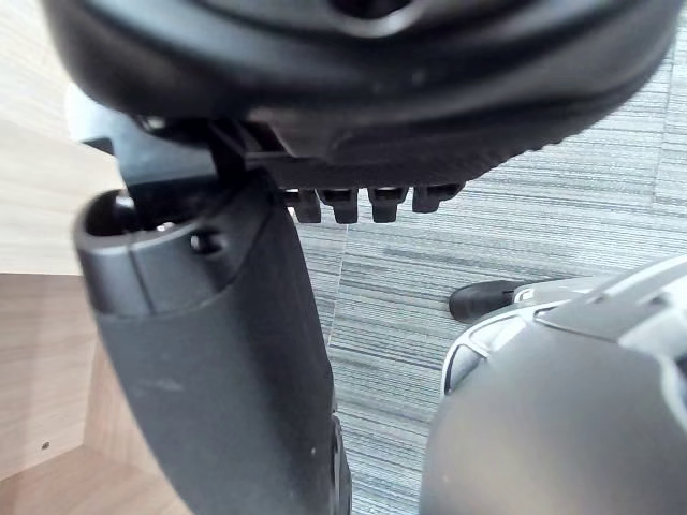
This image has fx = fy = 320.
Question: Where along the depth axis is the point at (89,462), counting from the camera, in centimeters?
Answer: The point at (89,462) sits about 61.1 cm away.

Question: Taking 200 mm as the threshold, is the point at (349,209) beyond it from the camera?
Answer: No

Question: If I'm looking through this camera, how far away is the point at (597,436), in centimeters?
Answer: The camera is 7.5 cm from the point at (597,436).

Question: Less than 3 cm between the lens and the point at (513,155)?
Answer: No

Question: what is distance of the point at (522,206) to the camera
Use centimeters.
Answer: That's 57.0 cm.

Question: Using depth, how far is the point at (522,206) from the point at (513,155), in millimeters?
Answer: 577 mm or so.

